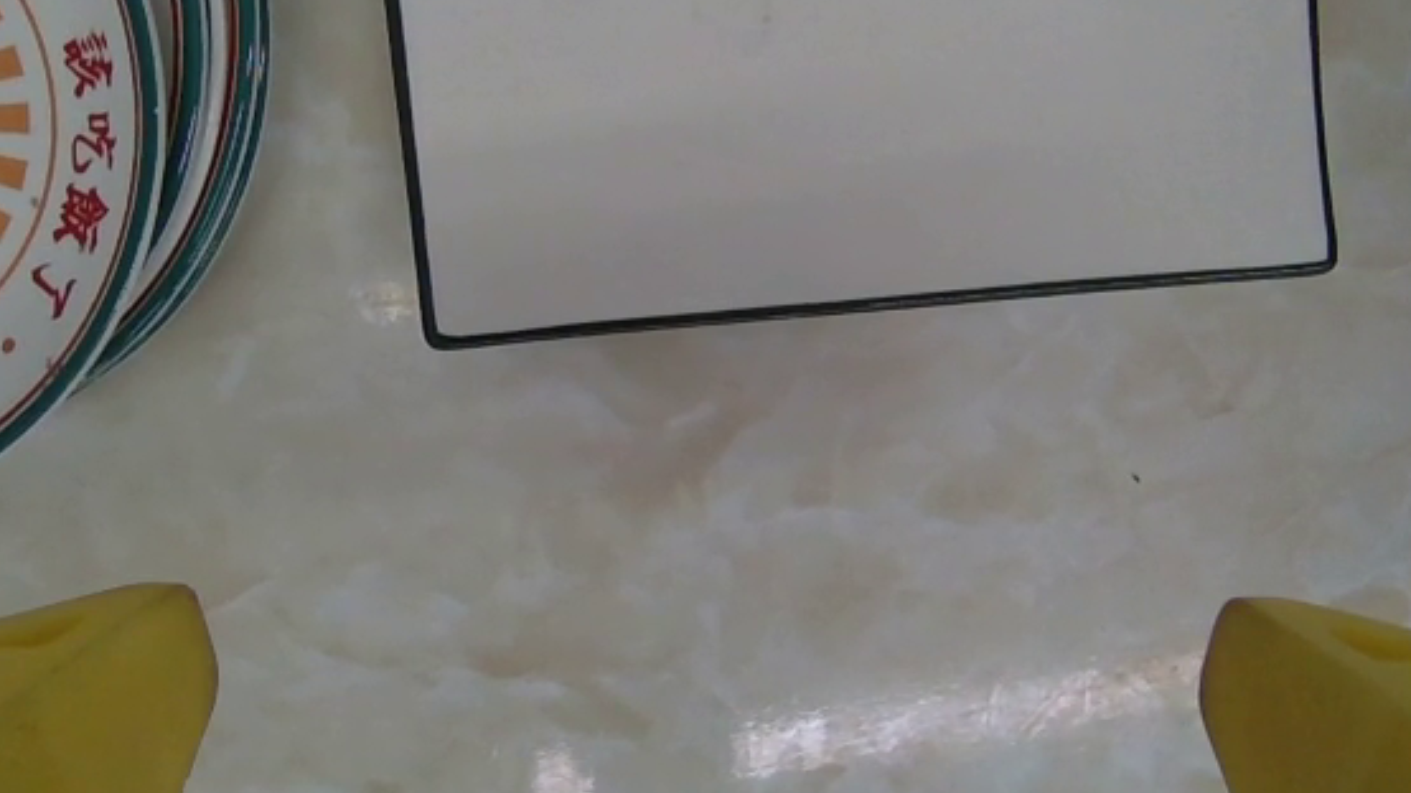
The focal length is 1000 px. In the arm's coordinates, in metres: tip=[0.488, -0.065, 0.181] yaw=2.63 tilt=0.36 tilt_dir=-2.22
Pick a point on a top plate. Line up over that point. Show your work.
Top plate: at (31, 47)
Spot straight below the gripper: (672, 348)
Gap right in the image ≈ -0.140 m
Gap up in the image ≈ 0.071 m
Image right, in the arm's axes = (cos(yaw), sin(yaw)) = (cos(2.63), sin(2.63)) = (-0.872, 0.490)
Image up, in the arm's axes = (-sin(yaw), cos(yaw)) = (-0.490, -0.872)
Move = gap right * image right + gap up * image up = -0.140 * (-0.872, 0.490) + 0.071 * (-0.490, -0.872) = (0.087, -0.131) m
Goal = tip + move = (0.488, -0.065) + (0.087, -0.131) = (0.575, -0.196) m
Length of the move = sqrt(0.087^2 + (-0.131)^2) = 0.157 m
Lined up before moving (within 0.02 m)? 0.157 >= 0.02, so no
